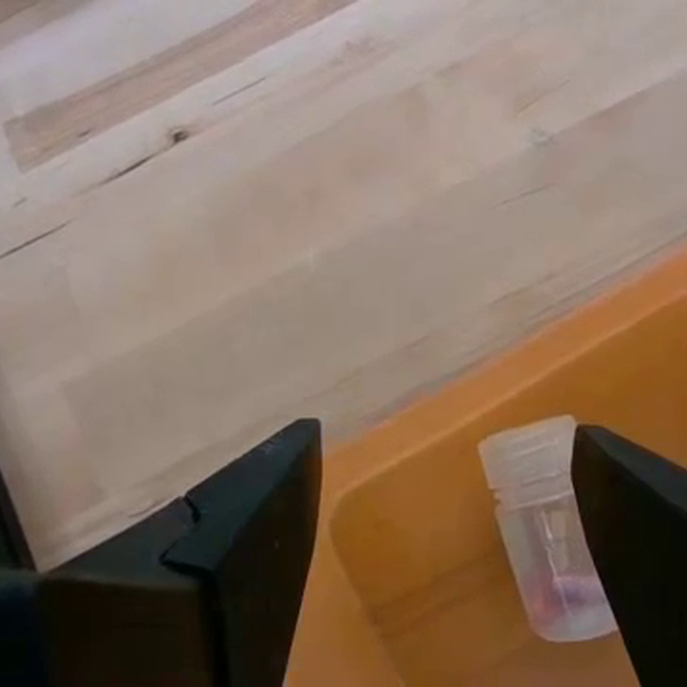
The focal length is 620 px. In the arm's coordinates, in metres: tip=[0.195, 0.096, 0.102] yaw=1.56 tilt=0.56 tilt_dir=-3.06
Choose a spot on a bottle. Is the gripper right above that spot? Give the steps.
Bottle: at (529, 451)
Spot straight below the gripper: (448, 468)
Offset right in the image ≈ 0.025 m
Offset up in the image ≈ 0.005 m
Image right, in the arm's axes = (cos(yaw), sin(yaw)) = (cos(1.56), sin(1.56)) = (0.011, 1.000)
Image up, in the arm's axes = (-sin(yaw), cos(yaw)) = (-1.000, 0.011)
Move = offset right * image right + offset up * image up = 0.025 * (0.011, 1.000) + 0.005 * (-1.000, 0.011) = (-0.005, 0.025) m
New position = tip + move = (0.195, 0.096) + (-0.005, 0.025) = (0.190, 0.121) m
Length of the move = sqrt((-0.005)^2 + 0.025^2) = 0.025 m
Lined up (within 0.02 m)? 0.025 >= 0.02, so no
